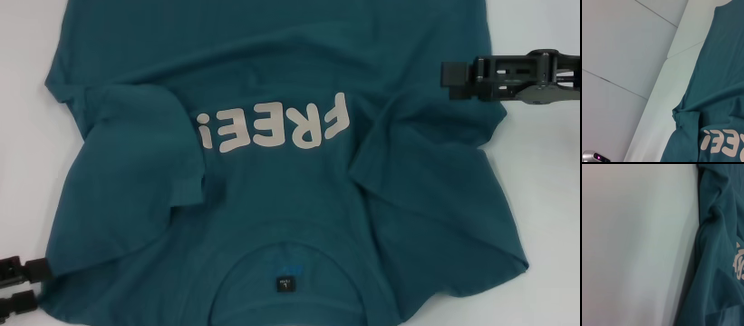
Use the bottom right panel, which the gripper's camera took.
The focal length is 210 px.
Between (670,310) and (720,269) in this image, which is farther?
(720,269)

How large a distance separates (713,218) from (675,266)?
103 millimetres

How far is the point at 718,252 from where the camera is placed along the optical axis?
273mm

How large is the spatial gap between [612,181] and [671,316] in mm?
138

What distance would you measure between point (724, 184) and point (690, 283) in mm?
136

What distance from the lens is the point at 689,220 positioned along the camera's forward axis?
0.823 feet

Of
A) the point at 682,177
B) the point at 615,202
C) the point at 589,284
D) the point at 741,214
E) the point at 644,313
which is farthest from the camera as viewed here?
the point at 741,214

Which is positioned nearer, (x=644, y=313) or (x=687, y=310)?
(x=644, y=313)

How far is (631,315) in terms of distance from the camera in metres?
0.154

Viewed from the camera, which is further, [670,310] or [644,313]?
[670,310]

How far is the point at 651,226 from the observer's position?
0.181 metres

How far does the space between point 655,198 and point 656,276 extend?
71 mm

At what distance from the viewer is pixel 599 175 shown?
0.133 m

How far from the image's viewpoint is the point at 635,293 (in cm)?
15.9

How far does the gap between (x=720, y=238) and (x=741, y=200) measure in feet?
0.534

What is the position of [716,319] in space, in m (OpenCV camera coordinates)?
(0.073, 0.101, 0.283)

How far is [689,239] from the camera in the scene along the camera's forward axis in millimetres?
248

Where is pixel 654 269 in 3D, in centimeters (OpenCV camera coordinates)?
(-0.7, 2.2, 18.3)

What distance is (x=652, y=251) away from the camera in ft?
0.595

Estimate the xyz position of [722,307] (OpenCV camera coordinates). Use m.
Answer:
(0.081, 0.086, 0.286)

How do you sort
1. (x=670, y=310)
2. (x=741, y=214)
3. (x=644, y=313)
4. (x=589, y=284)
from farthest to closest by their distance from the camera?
1. (x=741, y=214)
2. (x=670, y=310)
3. (x=644, y=313)
4. (x=589, y=284)

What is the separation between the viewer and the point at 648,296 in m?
0.173

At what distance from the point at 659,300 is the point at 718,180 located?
0.577ft
